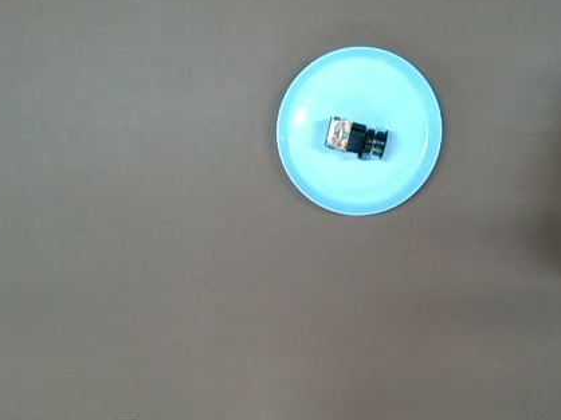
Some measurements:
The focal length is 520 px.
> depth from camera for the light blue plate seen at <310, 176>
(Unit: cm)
61 cm
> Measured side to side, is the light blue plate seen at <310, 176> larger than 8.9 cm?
yep
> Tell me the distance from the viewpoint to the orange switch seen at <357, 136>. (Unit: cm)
57 cm
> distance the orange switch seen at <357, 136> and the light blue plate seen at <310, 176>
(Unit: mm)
74 mm
